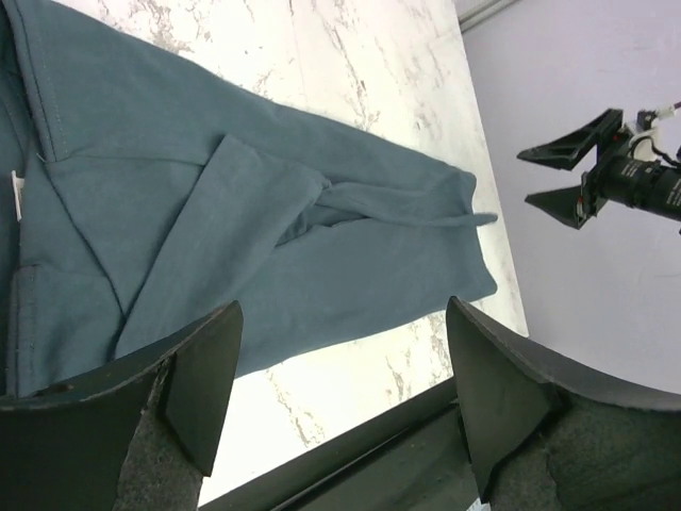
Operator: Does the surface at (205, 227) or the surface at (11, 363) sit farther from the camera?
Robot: The surface at (205, 227).
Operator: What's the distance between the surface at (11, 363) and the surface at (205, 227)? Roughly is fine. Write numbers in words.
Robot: Fourteen centimetres.
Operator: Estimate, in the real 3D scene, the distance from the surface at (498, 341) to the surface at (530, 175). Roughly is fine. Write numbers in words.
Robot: Eighty-three centimetres.
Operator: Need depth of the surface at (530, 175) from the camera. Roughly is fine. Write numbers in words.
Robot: Eighty-four centimetres.
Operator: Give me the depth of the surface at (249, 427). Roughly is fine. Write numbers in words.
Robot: Thirty-one centimetres.
